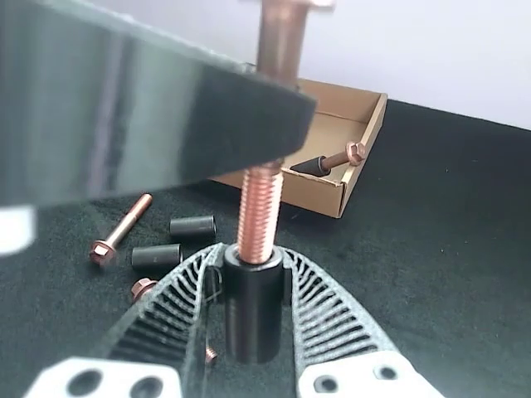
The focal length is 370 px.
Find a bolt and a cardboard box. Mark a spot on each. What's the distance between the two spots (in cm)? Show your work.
Bolt: pixel (104, 249), depth ~ 26.9 cm
Cardboard box: pixel (349, 114), depth ~ 40.7 cm
Offset in the image plane ~ 24.1 cm
Depth offset = 40.7 - 26.9 = 13.8 cm
Total distance = sqrt(offset in the image plane**2 + depth offset**2) = sqrt(24.1**2 + 13.8**2) = 27.8 cm
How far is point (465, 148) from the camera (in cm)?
38.0
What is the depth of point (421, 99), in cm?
43.8
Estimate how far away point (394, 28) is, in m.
0.405
